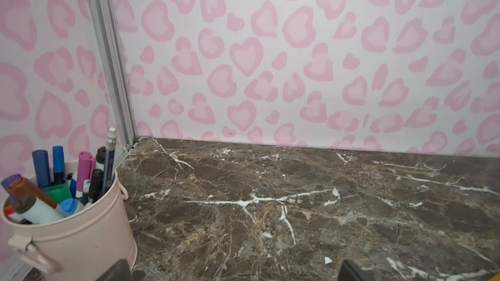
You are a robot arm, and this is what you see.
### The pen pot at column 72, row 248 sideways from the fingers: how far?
Estimate: 14.3 cm left.

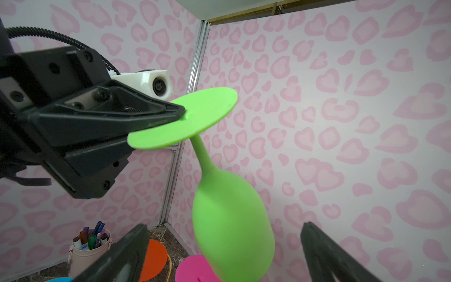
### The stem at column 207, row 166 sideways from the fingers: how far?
Estimate: 1.2 cm left.

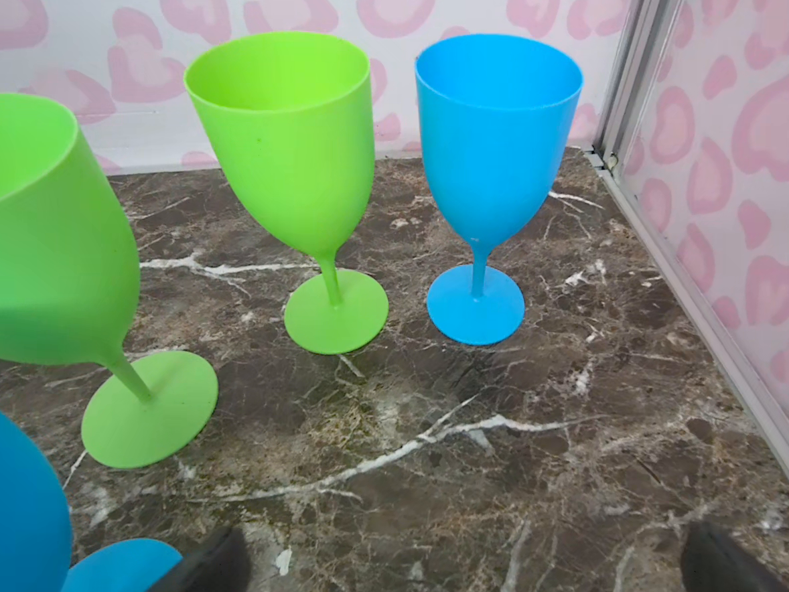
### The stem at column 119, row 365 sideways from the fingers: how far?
Estimate: 17.8 cm left.

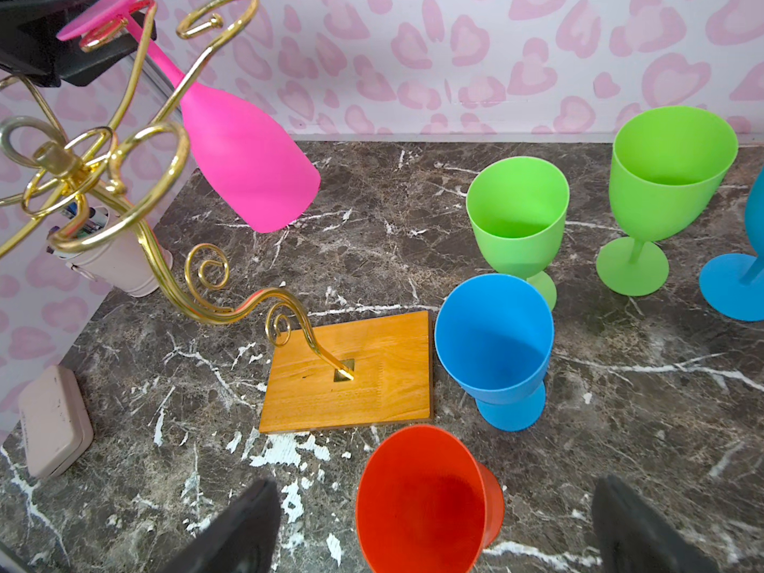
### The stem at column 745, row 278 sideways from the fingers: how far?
Estimate: 32.3 cm right.

